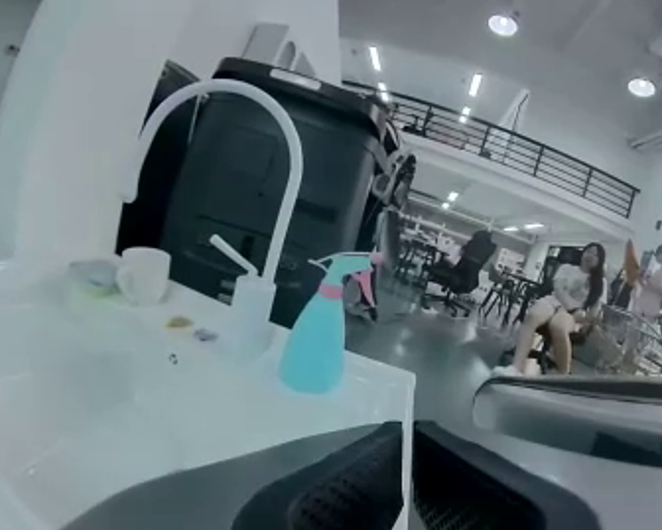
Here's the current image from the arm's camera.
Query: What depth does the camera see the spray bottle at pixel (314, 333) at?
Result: Approximately 0.38 m
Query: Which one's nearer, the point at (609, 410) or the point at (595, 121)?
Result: The point at (609, 410)
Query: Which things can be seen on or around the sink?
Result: A faucet, a mug, a spray bottle and a large black bin
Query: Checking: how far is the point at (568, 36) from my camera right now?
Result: Approximately 3.22 m
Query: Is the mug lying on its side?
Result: No, the mug is standing upright.
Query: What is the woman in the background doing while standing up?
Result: The woman is not standing; she is sitting down.
